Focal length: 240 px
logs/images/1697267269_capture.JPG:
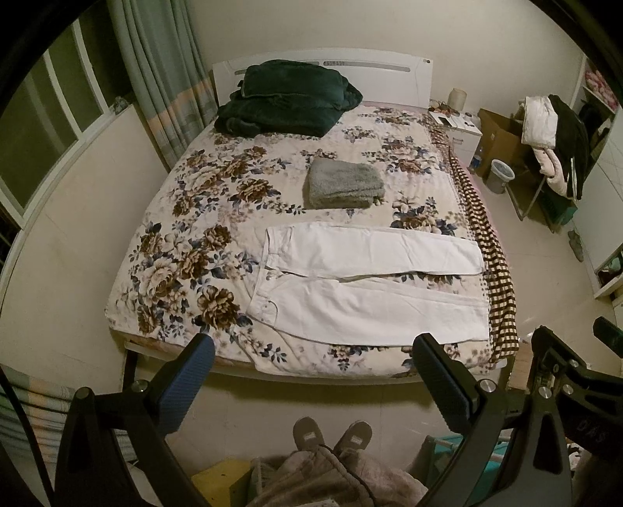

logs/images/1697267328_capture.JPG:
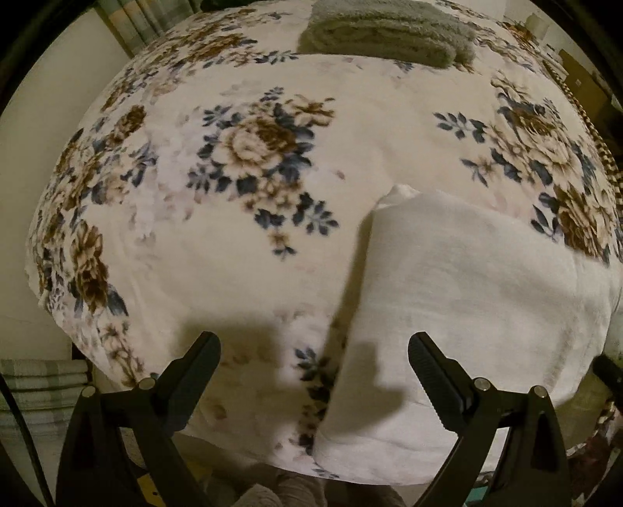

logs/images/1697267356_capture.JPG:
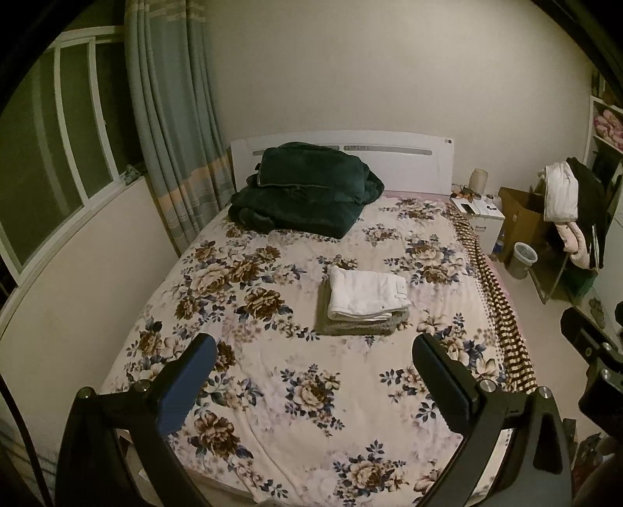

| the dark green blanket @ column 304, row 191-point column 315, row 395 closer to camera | point column 315, row 395 |
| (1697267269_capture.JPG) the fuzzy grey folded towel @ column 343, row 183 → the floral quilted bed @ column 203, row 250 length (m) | 0.587 |
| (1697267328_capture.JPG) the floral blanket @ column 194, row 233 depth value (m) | 0.216 |
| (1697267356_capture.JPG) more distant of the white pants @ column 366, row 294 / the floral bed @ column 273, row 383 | white pants |
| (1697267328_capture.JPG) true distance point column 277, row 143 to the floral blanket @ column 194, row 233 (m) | 0.130 |
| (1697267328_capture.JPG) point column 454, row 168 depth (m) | 0.204 |
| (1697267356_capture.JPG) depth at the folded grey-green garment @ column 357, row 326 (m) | 0.779 |
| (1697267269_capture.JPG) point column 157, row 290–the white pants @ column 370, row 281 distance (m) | 0.769 |
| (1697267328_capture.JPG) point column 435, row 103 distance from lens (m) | 0.229 |
